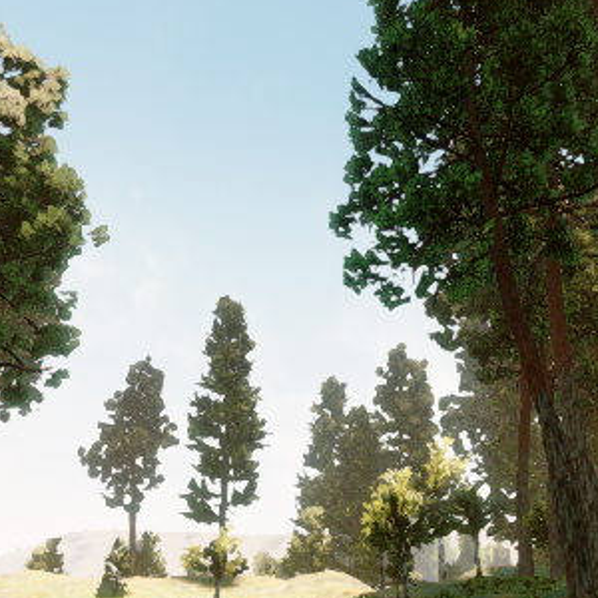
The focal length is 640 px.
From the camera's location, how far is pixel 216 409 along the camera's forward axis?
53359 mm

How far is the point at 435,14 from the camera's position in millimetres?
16332

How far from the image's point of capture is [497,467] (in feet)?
214

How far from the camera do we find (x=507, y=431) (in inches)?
2611

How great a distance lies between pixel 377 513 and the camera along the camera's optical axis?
32.6 metres

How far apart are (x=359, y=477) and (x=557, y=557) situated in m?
37.3

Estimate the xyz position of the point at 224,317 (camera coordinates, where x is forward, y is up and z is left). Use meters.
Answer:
(58.58, -2.10, 6.52)

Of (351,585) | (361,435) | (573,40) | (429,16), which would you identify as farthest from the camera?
(361,435)

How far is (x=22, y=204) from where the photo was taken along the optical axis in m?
22.4

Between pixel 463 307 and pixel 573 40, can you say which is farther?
pixel 463 307

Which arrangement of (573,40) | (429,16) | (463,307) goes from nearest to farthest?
(429,16)
(573,40)
(463,307)

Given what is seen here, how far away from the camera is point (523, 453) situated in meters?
40.7

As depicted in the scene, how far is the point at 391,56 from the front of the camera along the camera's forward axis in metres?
17.1

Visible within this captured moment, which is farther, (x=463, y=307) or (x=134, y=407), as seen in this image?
(x=134, y=407)

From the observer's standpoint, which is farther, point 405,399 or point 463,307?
point 405,399

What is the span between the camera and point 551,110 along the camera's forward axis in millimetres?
20879

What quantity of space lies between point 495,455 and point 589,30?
5411 cm

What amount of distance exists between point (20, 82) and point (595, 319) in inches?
1108

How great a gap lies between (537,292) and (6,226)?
25.7 metres

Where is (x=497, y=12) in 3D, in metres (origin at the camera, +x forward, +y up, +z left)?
(20.05, 8.48, -6.09)

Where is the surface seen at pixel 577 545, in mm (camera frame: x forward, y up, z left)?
(13163, -5481, -6183)

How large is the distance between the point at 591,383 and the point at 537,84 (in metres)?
21.4

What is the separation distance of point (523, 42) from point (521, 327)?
30.4 ft
